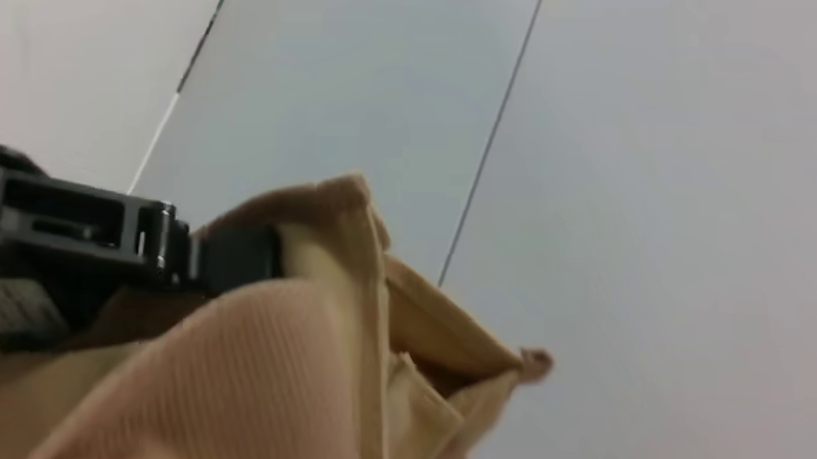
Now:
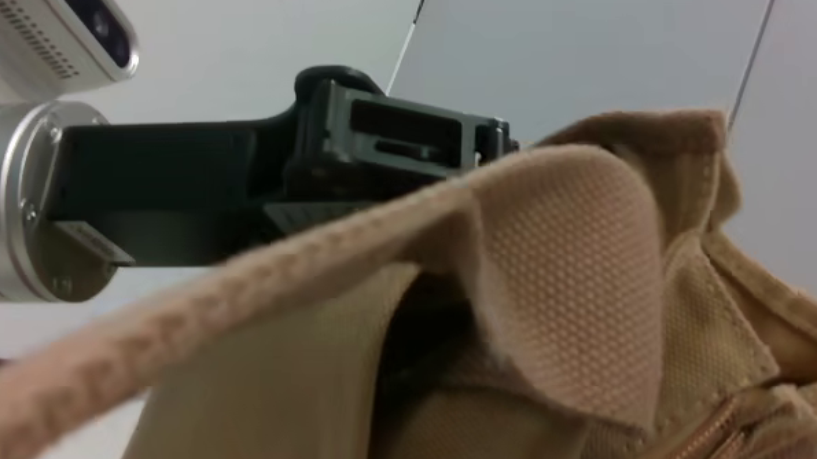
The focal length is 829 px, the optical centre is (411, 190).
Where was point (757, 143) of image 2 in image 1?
[478, 249]
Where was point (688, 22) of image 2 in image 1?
[426, 135]
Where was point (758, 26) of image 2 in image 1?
[483, 145]
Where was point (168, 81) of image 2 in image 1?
out of view
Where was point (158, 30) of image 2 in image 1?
out of view
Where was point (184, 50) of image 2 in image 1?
out of view
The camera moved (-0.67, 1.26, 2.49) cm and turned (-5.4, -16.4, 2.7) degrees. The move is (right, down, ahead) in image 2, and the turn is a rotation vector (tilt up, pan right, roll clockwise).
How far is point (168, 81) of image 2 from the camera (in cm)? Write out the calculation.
Same point in image 1: out of view, so can't triangulate
Estimated depth ≈ 77.3 cm
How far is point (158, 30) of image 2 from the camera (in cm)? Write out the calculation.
Same point in image 1: out of view, so can't triangulate
Estimated depth ≈ 75.9 cm
